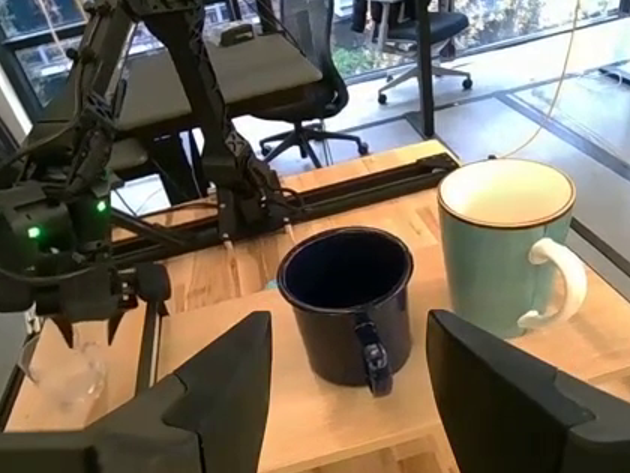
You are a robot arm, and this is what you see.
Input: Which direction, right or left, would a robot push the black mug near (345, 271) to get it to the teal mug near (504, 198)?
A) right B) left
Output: A) right
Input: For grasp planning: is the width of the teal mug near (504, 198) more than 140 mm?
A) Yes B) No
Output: B) No
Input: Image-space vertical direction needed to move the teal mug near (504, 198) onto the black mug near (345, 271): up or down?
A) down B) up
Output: A) down
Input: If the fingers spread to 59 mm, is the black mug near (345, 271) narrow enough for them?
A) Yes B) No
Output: B) No
